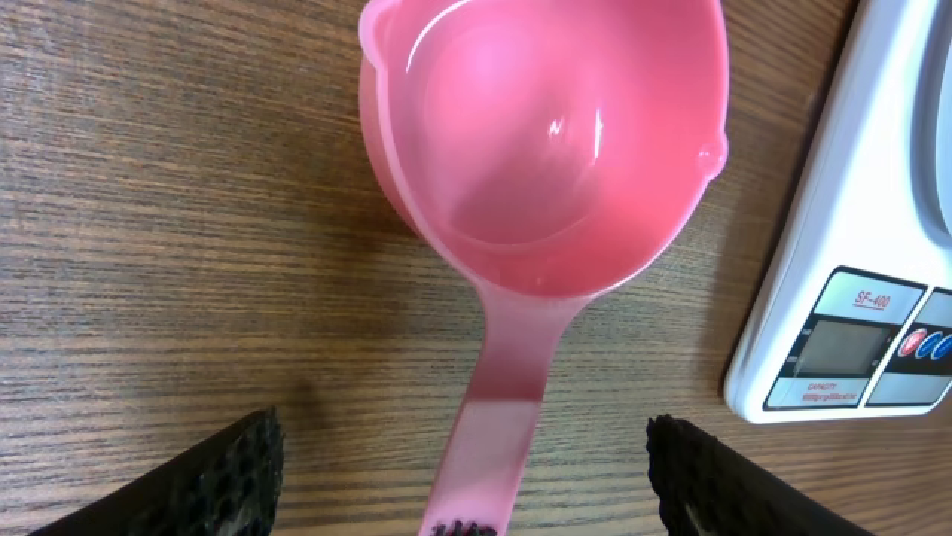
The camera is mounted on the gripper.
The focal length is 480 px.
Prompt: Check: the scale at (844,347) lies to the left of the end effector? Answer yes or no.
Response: no

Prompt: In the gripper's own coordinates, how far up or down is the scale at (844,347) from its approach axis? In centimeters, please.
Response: It's 3.0 centimeters down in the gripper's frame.

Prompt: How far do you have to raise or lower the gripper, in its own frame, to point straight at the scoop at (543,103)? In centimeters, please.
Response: Move the gripper 5.8 centimeters up.

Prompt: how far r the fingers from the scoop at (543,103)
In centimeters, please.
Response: Close to 7.6 centimeters.

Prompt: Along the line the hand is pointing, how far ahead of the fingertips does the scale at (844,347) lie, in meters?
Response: I'd say 0.073 meters.

